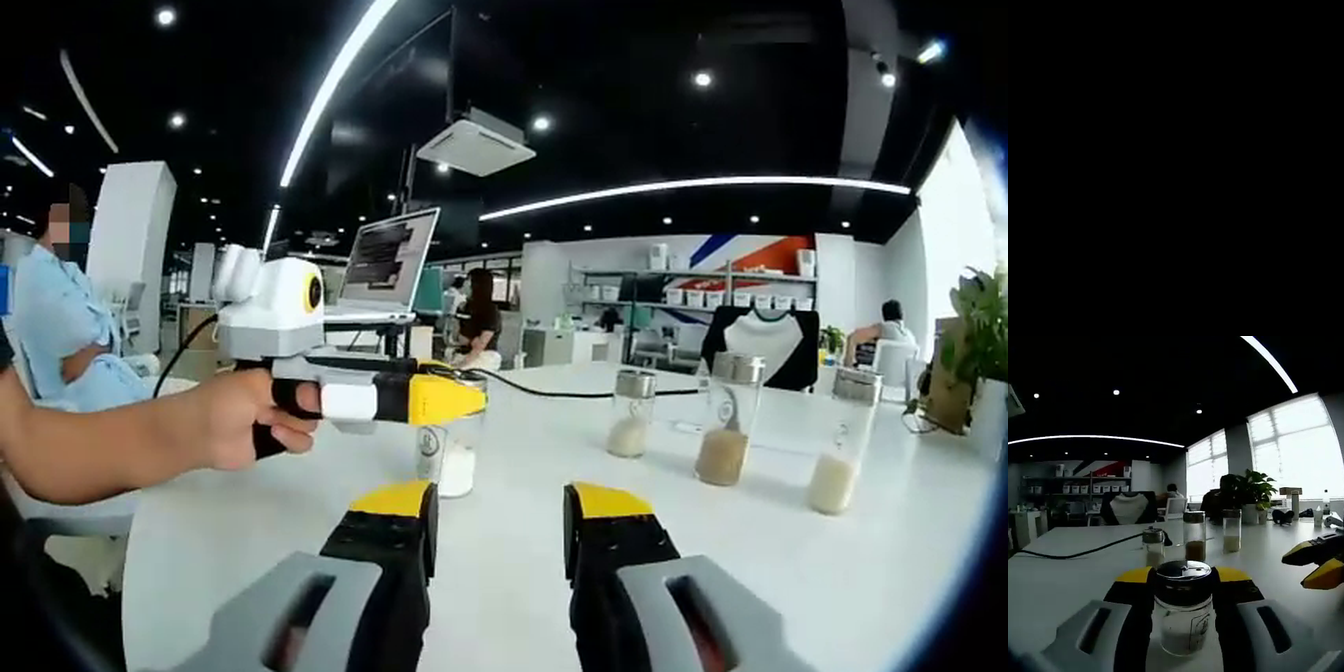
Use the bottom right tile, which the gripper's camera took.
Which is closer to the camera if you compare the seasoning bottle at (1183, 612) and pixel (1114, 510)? The seasoning bottle at (1183, 612).
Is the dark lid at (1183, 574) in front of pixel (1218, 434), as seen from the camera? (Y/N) Y.
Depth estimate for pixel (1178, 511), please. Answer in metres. 2.71 metres.
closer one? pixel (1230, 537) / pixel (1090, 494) Pixel (1230, 537).
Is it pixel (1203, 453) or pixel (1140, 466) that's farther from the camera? Pixel (1140, 466).
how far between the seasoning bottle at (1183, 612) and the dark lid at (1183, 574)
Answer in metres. 0.03 metres.
